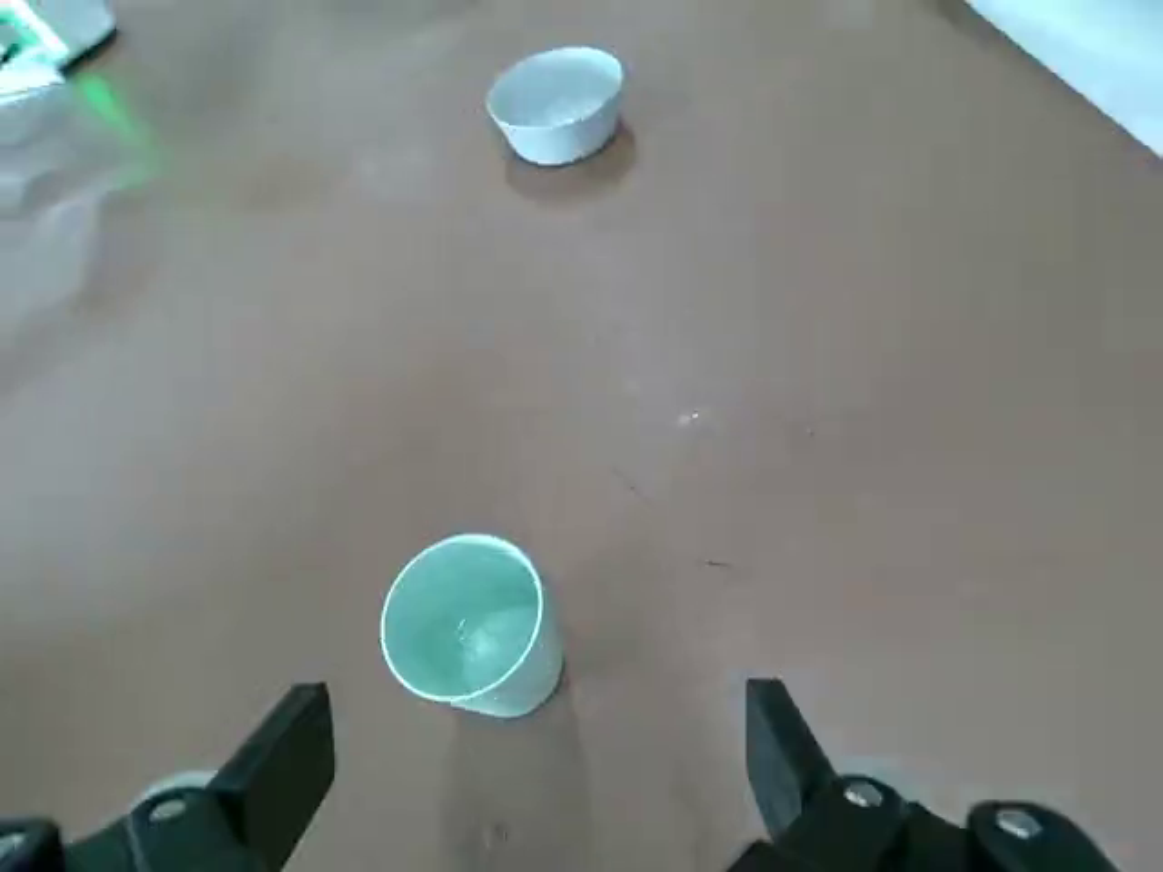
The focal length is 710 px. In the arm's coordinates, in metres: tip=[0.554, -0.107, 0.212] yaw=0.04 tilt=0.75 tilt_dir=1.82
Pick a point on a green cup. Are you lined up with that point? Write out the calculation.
Green cup: at (466, 624)
Where the gripper would land if lowered vertically: (657, 812)
Offset right in the image ≈ -0.093 m
Offset up in the image ≈ 0.091 m
Image right, in the arm's axes = (cos(yaw), sin(yaw)) = (cos(0.04), sin(0.04)) = (0.999, 0.040)
Image up, in the arm's axes = (-sin(yaw), cos(yaw)) = (-0.040, 0.999)
Move = offset right × image right + offset up × image up = -0.093 × (0.999, 0.040) + 0.091 × (-0.040, 0.999) = (-0.097, 0.087) m
Goal = tip + move = (0.554, -0.107) + (-0.097, 0.087) = (0.457, -0.020) m
Distance to move = √((-0.097)² + 0.087²) = 0.130 m
Lined up (within 0.02 m)? 0.130 ≥ 0.02, so no
